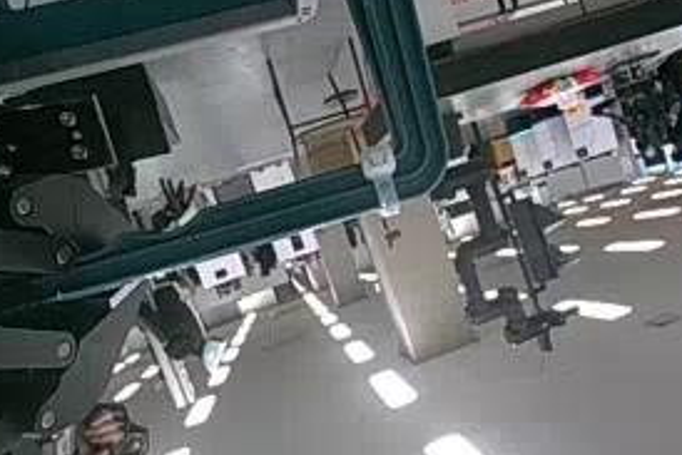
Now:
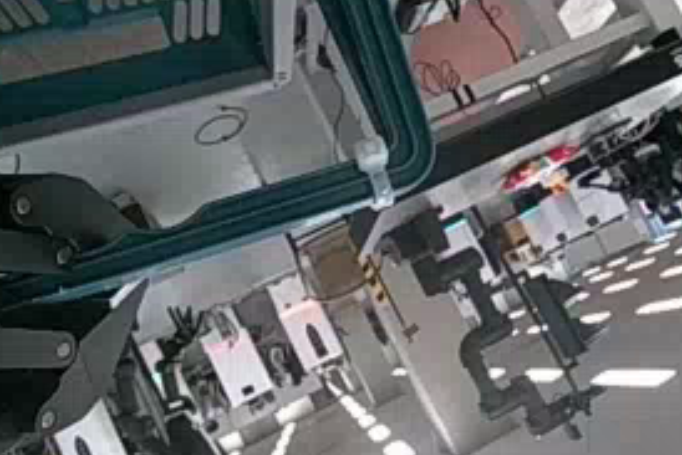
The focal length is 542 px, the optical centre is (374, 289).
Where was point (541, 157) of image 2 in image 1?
[566, 78]
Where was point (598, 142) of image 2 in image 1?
[622, 71]
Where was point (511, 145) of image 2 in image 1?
[541, 62]
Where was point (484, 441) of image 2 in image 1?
[443, 350]
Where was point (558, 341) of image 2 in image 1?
[531, 265]
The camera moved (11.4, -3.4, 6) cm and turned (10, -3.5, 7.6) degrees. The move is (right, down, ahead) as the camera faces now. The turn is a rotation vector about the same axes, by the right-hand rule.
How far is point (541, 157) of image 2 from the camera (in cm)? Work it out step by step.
In image 1: (566, 78)
Lens distortion: small
With the camera's turn undone = (566, 78) rotated by (-10, 3.5, -7.6) degrees = (570, 153)
Disparity in x = 570 - 541 = 29 px
Pixels from centre = 570 - 374 = 196 px
Depth = (focal length × move right - pixels from centre × move ahead) / disparity = (542 × 11.4 - 196 × 6) / 29 = (6178.8 - 1176) / 29 = 5002.8 / 29 = 172.5 cm
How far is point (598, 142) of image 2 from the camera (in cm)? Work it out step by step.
In image 1: (622, 71)
Lens distortion: small
With the camera's turn undone = (622, 71) rotated by (-10, 3.5, -7.6) degrees = (623, 139)
Disparity in x = 623 - 598 = 25 px
Pixels from centre = 623 - 374 = 249 px
Depth = (focal length × move right - pixels from centre × move ahead) / disparity = (542 × 11.4 - 249 × 6) / 25 = (6178.8 - 1494) / 25 = 4684.8 / 25 = 187.4 cm
